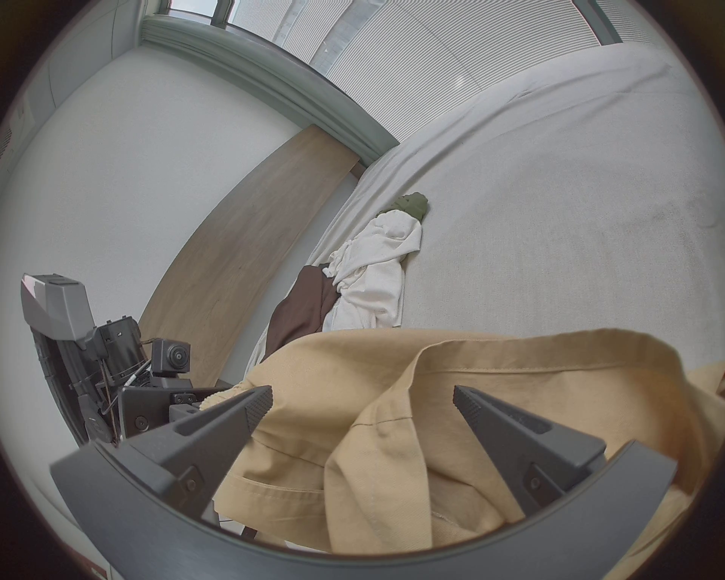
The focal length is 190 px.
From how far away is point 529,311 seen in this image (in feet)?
0.42

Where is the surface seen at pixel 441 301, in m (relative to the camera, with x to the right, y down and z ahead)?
(0.088, 0.012, 0.208)

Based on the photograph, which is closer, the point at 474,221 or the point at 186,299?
the point at 474,221

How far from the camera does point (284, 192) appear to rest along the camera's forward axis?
0.86 metres

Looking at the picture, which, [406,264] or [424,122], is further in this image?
[424,122]

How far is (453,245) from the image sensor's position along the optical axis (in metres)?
0.24

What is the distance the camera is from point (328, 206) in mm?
1019

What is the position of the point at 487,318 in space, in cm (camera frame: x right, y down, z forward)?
(11.3, 2.5, 15.6)

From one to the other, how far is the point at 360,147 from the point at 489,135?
3.209ft

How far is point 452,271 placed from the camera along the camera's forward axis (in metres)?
0.22

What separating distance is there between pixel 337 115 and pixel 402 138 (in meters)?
0.40

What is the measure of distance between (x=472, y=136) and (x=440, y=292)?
15.97 inches

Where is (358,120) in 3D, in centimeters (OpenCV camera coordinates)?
(-2.0, -95.2, 88.4)

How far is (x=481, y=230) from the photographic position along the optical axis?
21.0 cm

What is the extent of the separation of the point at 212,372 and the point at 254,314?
294 millimetres

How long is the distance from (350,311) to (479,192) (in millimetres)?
260

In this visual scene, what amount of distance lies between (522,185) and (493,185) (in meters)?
0.05

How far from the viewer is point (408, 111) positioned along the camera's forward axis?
0.82m

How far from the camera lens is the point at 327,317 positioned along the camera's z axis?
1.078 feet

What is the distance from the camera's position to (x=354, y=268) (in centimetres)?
31.9

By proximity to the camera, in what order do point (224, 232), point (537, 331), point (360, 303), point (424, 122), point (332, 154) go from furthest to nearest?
point (332, 154) → point (424, 122) → point (224, 232) → point (360, 303) → point (537, 331)

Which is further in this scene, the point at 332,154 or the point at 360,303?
the point at 332,154

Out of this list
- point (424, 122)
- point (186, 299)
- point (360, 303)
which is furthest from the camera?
point (424, 122)
